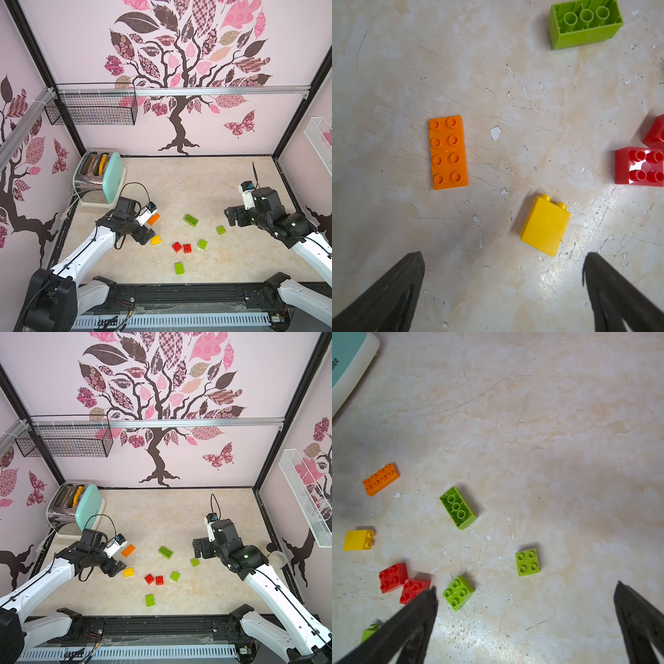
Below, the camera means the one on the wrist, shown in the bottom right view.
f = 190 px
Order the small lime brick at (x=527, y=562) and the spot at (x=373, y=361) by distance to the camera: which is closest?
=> The small lime brick at (x=527, y=562) sits closer.
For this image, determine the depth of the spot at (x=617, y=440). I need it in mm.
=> Roughly 299 mm from the viewpoint.
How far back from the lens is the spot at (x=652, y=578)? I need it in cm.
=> It's about 23.6 cm away.
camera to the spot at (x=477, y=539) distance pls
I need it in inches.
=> Looks like 12.7 in.
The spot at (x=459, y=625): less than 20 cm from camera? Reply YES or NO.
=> NO
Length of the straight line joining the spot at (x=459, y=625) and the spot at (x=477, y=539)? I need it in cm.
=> Just about 11.8 cm.
